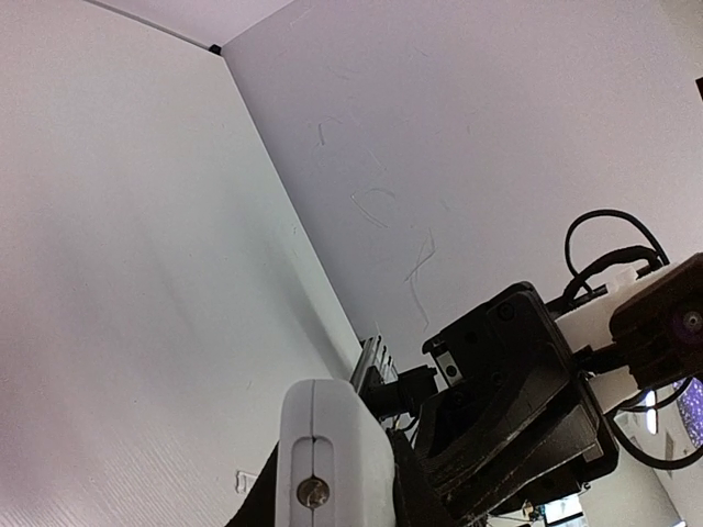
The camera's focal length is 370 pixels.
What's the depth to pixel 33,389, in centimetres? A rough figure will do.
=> 18 cm.
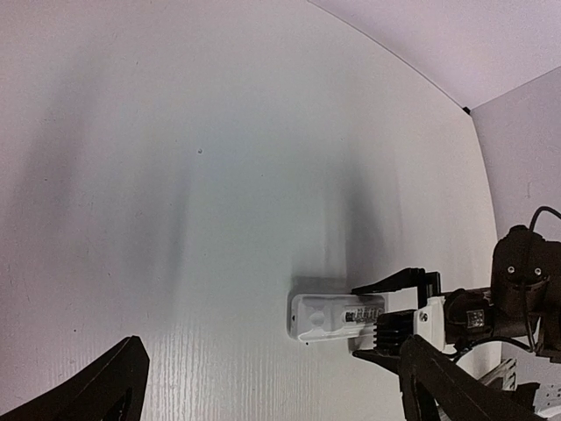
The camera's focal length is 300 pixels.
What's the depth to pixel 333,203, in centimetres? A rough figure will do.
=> 36 cm.
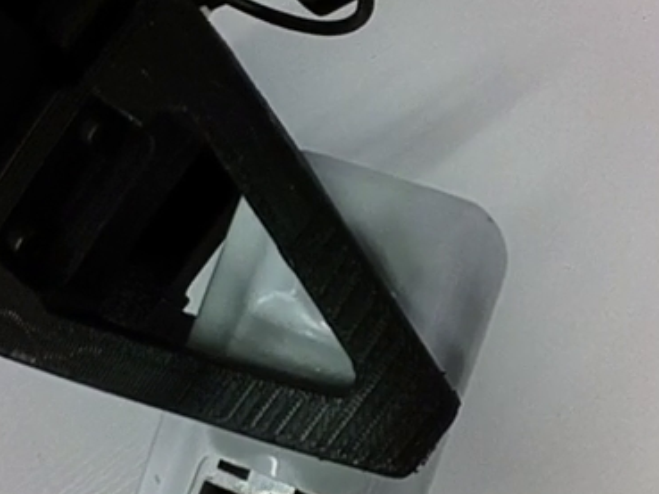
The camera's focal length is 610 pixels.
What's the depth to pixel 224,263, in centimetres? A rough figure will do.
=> 10 cm.
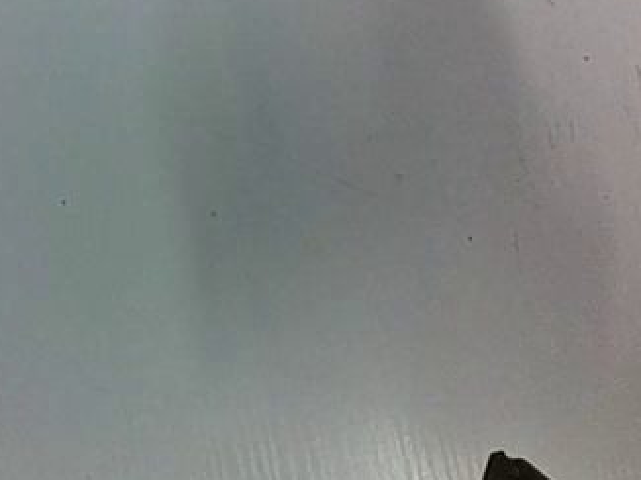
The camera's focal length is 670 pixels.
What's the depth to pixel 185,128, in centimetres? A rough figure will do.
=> 25 cm.
